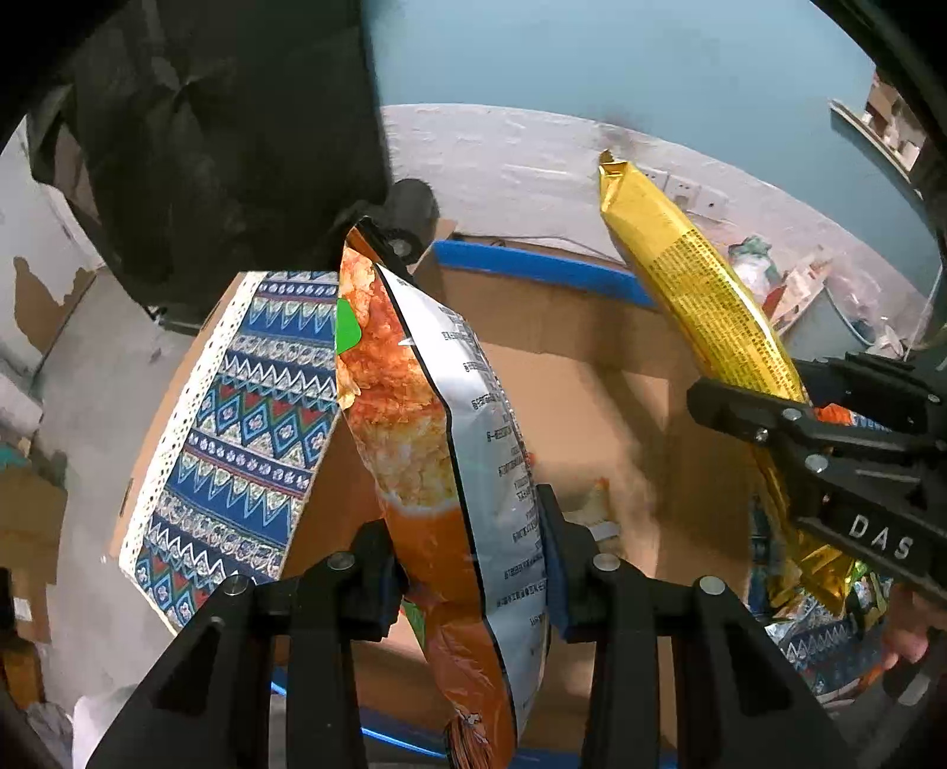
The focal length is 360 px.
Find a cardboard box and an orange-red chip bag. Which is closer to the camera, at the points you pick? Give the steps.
Cardboard box: at (596, 375), depth ≈ 31.7 cm
Orange-red chip bag: at (432, 425), depth ≈ 7.6 cm
Depths: 7.6 < 31.7
Answer: orange-red chip bag
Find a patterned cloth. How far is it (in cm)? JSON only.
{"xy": [231, 500], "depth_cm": 26.9}
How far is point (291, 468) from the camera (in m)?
0.293
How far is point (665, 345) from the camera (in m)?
0.270
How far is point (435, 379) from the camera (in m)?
0.078
